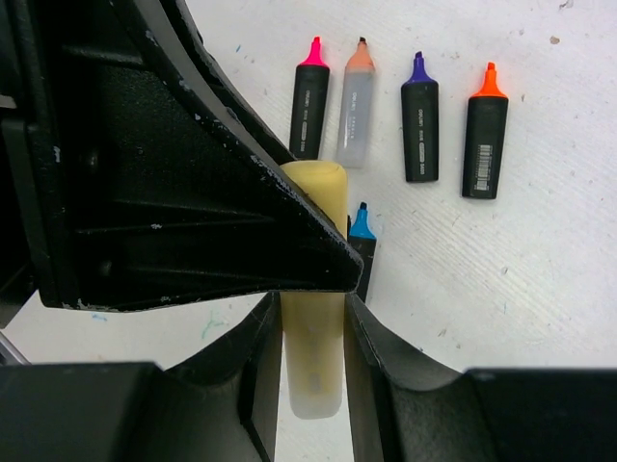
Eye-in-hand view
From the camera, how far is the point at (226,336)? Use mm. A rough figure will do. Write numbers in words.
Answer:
ninety-six millimetres
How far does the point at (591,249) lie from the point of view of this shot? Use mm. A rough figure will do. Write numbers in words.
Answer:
two hundred sixty-seven millimetres
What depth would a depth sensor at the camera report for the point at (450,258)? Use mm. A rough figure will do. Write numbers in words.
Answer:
two hundred eighty-five millimetres
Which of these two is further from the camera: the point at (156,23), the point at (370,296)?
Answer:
the point at (370,296)
